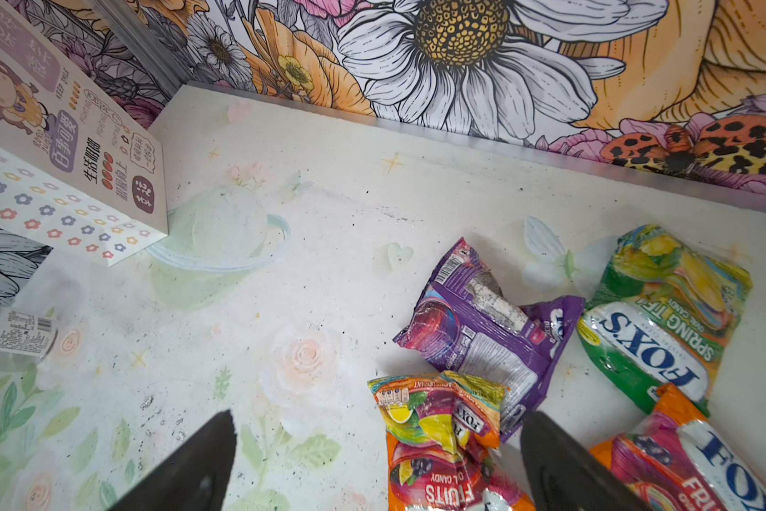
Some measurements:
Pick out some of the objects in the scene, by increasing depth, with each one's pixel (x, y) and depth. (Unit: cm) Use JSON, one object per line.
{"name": "green candy bag", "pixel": [661, 311], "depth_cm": 24.3}
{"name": "red candy bag", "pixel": [441, 428], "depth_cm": 25.7}
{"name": "purple candy bag", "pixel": [462, 321], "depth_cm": 29.5}

